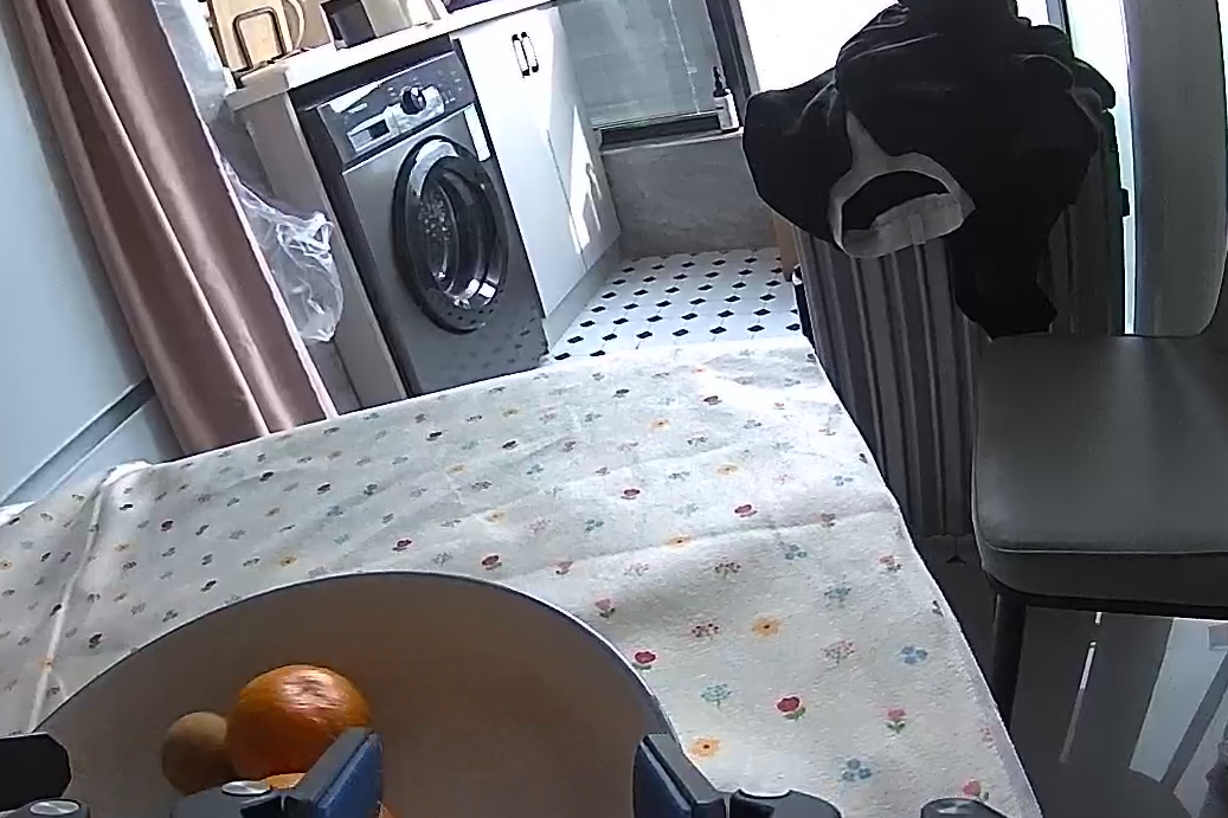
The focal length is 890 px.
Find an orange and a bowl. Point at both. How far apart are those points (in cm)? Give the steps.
Orange: pixel (290, 710), depth: about 21.9 cm
Bowl: pixel (508, 716), depth: about 21.6 cm
Offset across the image: about 5.6 cm
Depth offset = 21.9 - 21.6 = 0.3 cm
Distance = sqrt(offset across the image^2 + depth offset^2) = sqrt(5.6^2 + 0.3^2) = 5.6 cm
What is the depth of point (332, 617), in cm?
25.2
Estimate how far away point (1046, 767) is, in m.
0.940
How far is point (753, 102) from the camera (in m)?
0.960
